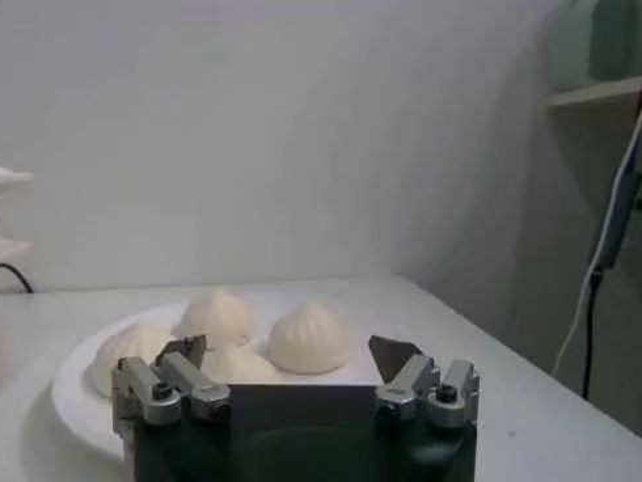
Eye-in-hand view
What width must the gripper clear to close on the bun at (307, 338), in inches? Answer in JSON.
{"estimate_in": 2.8}

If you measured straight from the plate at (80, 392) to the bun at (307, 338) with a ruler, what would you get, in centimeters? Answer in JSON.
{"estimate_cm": 18.9}

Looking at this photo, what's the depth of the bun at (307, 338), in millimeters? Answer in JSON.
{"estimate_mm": 378}

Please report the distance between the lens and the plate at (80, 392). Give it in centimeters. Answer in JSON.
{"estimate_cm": 33.5}

